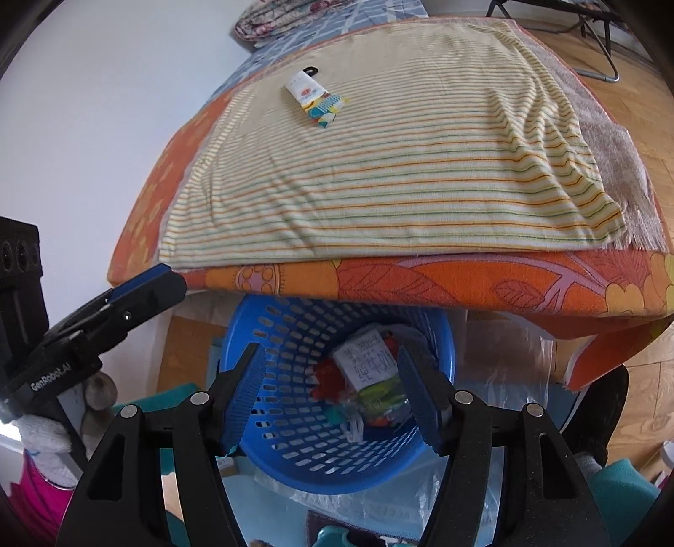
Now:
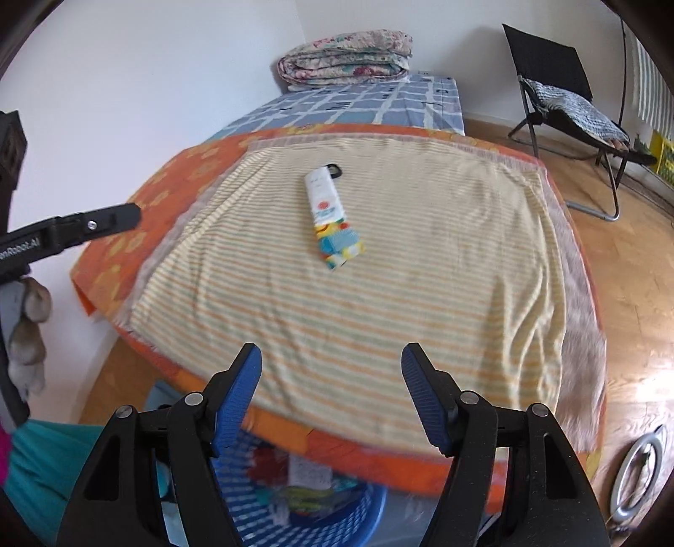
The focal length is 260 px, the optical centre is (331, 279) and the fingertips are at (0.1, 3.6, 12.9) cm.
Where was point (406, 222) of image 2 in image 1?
[384, 76]
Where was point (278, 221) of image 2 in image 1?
[271, 121]
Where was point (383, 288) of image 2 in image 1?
[376, 121]
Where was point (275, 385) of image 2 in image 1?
[294, 233]
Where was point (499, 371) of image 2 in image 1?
[521, 151]
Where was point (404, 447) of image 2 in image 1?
[445, 245]
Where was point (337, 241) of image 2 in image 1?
[323, 105]
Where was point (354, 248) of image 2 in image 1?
[339, 103]
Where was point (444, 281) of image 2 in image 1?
[434, 101]
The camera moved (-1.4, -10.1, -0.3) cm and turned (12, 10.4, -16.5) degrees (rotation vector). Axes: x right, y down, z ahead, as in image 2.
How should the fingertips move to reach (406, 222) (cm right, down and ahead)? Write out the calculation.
Match in image 1: (384, 76)
Lens distortion: too large to triangulate
Depth: about 30.1 cm
Right of the camera: about 9.1 cm
Down from the camera: about -7.0 cm
Offset = (right, down, depth) - fingertips = (9.1, -7.0, 30.1) - (0.1, 3.6, 12.9) = (9.0, -10.6, 17.2) cm
Between the fingers? no
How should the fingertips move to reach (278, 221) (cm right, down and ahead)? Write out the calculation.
Match in image 1: (271, 121)
Lens distortion: too large to triangulate
Depth: about 34.2 cm
Right of the camera: about -7.2 cm
Down from the camera: about -7.9 cm
Offset = (right, down, depth) - fingertips = (-7.2, -7.9, 34.2) - (0.1, 3.6, 12.9) = (-7.3, -11.5, 21.3) cm
Between the fingers? no
